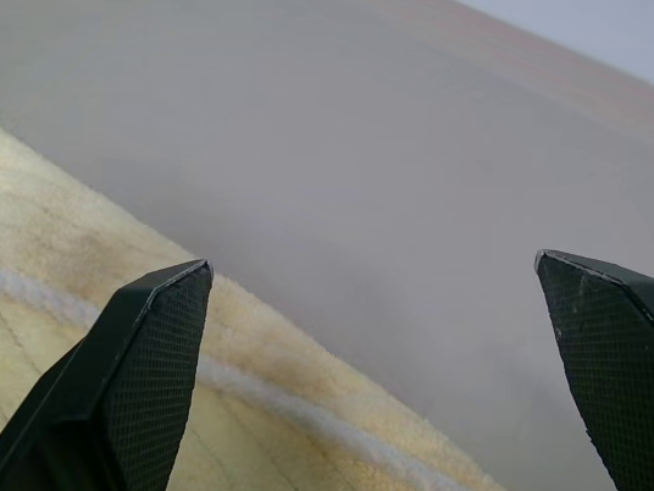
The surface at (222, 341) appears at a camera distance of 161 mm.
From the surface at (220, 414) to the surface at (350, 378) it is 43 mm.
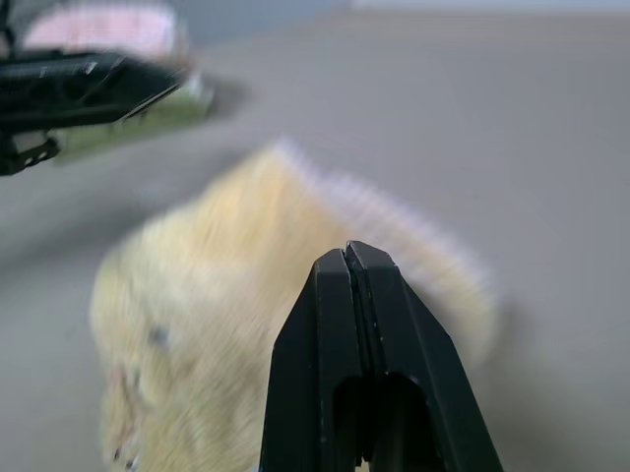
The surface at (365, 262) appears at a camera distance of 80 mm.
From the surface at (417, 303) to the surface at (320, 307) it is 18 mm.
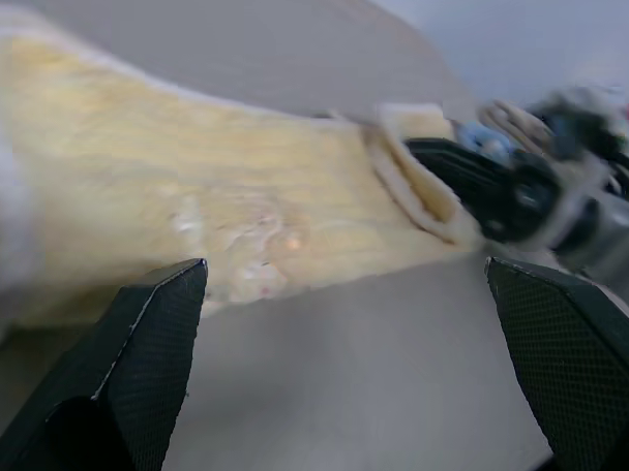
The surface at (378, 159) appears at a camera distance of 265 mm.
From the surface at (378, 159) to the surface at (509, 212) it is 89 mm.
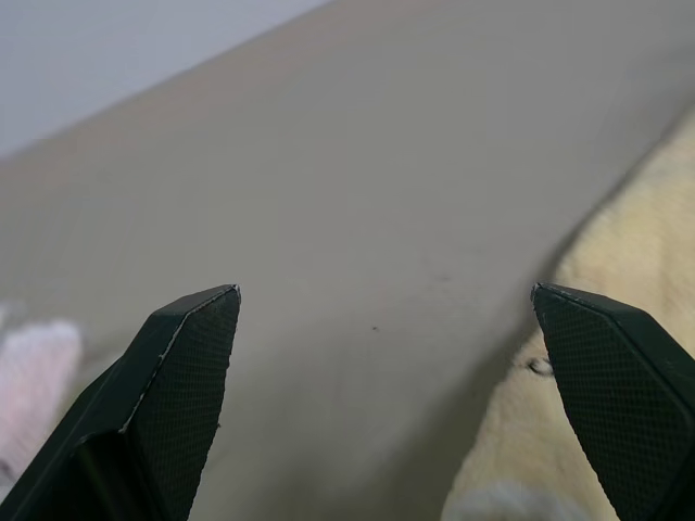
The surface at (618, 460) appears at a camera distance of 73 mm.
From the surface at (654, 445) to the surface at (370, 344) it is 131 mm.
